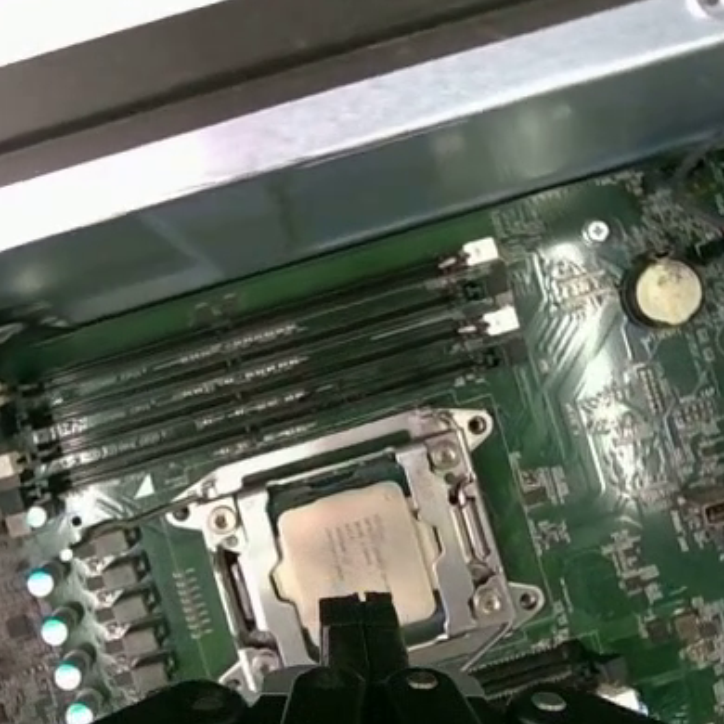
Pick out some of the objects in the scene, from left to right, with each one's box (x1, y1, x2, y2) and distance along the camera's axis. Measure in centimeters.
cylindrical capacitor: [26, 562, 65, 598], 21.6 cm
cylindrical capacitor: [41, 603, 84, 648], 21.6 cm
cylindrical capacitor: [54, 646, 95, 692], 21.7 cm
metal CPU socket: [167, 408, 544, 692], 21.6 cm

